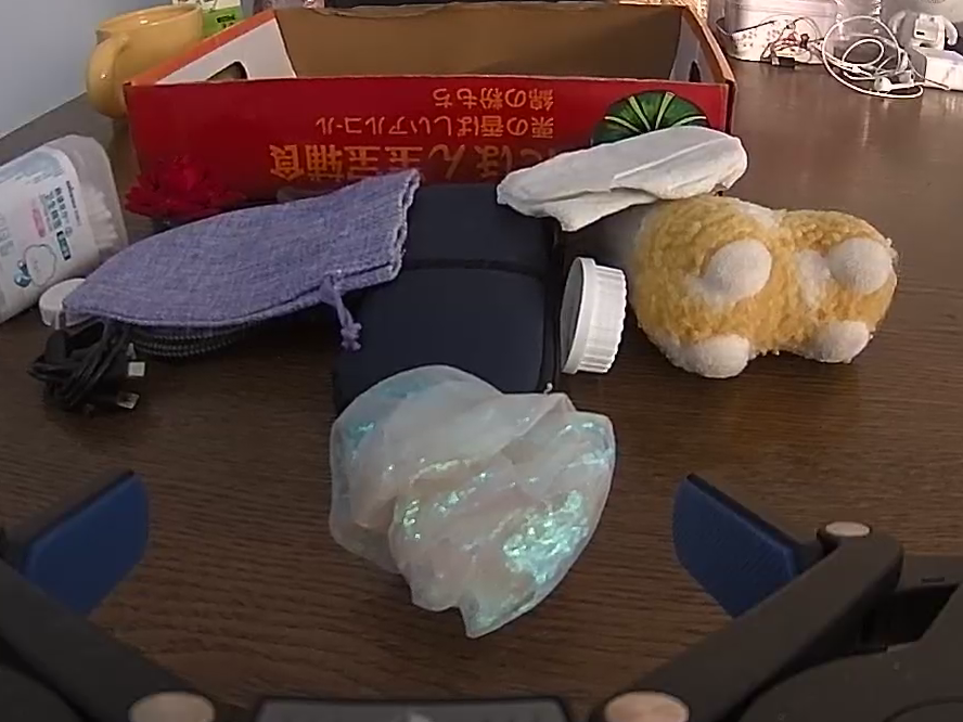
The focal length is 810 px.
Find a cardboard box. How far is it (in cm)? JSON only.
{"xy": [311, 100], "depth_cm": 40.1}
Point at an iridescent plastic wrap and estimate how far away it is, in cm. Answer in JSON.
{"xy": [474, 491], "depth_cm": 17.1}
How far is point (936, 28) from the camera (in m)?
0.670
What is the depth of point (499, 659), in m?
0.185
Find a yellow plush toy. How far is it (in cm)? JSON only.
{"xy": [727, 281], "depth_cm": 24.7}
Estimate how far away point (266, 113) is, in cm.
41.1
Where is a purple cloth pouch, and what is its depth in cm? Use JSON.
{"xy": [262, 261], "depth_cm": 32.8}
